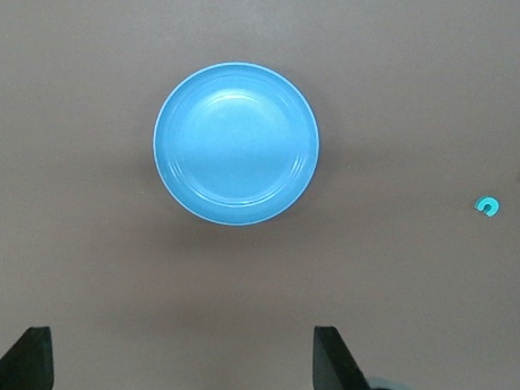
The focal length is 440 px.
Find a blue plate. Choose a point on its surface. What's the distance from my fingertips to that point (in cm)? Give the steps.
Where the fingertips would meet: at (184, 336), depth ≈ 16.4 cm
Blue plate: at (235, 136), depth ≈ 54.5 cm
Forward = object depth - fingertip depth = 54.5 - 16.4 = 38.1 cm
Right of the fingertips ≈ 3.9 cm
Down from the fingertips ≈ -10.3 cm
Total distance = sqrt(forward^2 + right^2 + down^2) = sqrt(38.1^2 + 3.9^2 + (-10.3)^2) = 39.7 cm
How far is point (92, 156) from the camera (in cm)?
56.3
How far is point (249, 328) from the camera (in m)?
0.603
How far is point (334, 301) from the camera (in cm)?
58.7
